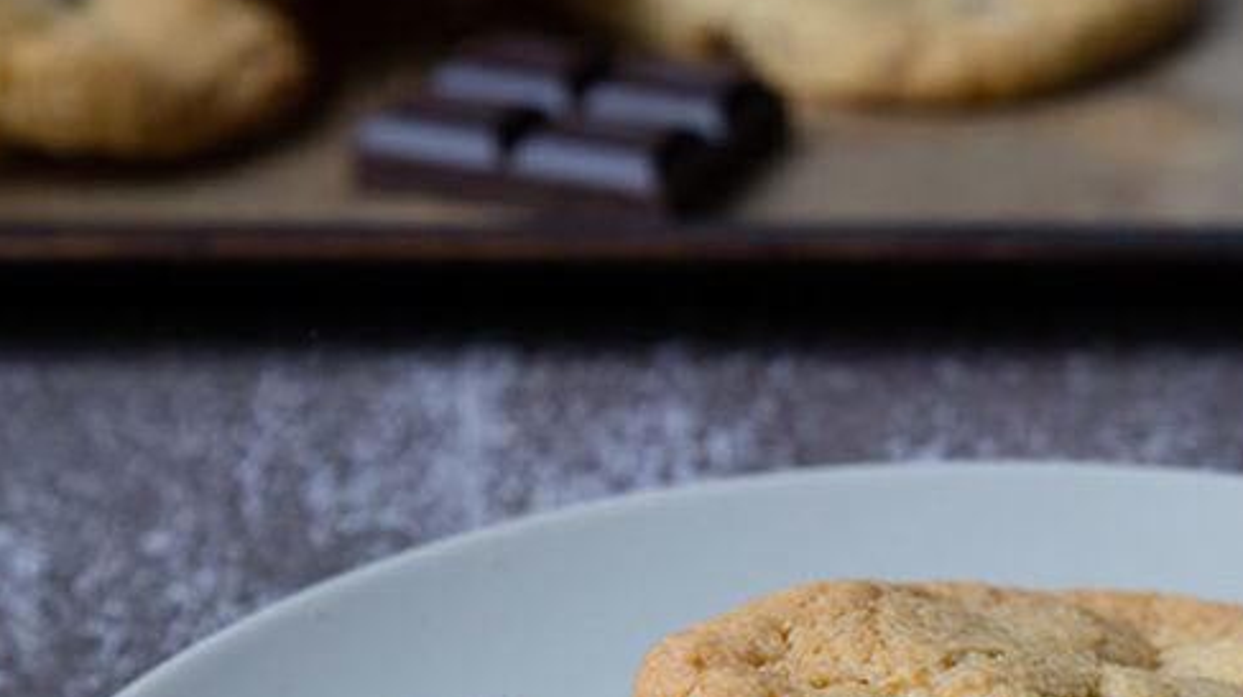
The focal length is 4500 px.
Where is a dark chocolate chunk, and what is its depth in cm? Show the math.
Pixel: (573, 128)
Edges: (361, 128), (784, 128)
Apparent size = 784 - 361 = 423 px
Physical size ≈ 5.2 cm
Depth = focal length × physical size / apparent size = 4500 × 5.2 / 423 = 55.3 cm
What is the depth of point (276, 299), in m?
0.544
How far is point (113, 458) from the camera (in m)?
0.510
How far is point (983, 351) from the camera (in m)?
0.535
